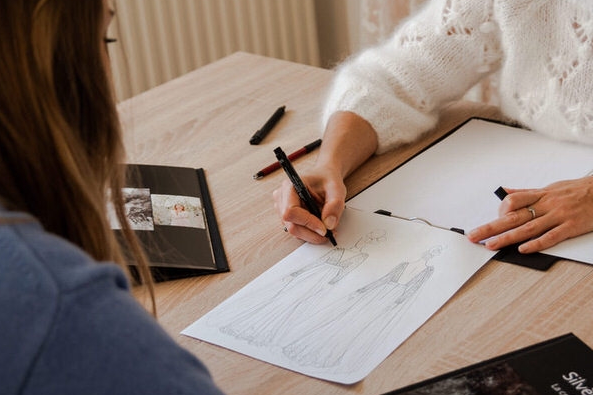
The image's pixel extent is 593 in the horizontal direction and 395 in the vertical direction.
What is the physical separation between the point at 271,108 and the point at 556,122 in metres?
0.50

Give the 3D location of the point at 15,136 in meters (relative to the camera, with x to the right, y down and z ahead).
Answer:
(-0.21, -0.05, 0.69)

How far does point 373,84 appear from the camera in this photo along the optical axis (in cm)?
150

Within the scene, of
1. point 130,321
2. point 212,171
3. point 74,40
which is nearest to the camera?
point 130,321

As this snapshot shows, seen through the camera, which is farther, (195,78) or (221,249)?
(195,78)

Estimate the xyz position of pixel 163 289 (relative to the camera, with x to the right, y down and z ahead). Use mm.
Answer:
(-163, 113, 1115)

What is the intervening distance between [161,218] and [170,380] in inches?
25.1

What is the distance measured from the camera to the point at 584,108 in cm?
138

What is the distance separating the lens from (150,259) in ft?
3.75

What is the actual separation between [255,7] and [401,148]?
1485 mm

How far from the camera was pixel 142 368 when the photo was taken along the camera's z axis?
0.61 metres

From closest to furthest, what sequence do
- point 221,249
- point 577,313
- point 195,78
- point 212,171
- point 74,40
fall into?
point 74,40, point 577,313, point 221,249, point 212,171, point 195,78

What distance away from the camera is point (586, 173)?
4.25ft

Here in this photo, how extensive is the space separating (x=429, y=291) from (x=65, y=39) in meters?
0.52

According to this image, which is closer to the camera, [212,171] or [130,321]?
[130,321]

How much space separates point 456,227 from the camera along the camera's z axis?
1.18 metres

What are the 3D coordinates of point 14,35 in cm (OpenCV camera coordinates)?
(-21, -12, 68)

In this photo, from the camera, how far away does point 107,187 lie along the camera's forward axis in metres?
0.94

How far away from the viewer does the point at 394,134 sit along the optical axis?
1.42m

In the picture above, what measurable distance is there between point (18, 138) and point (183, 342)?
1.27 ft

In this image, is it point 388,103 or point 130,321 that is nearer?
point 130,321

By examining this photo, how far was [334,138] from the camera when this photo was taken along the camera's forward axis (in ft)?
4.51

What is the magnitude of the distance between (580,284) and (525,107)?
48 cm
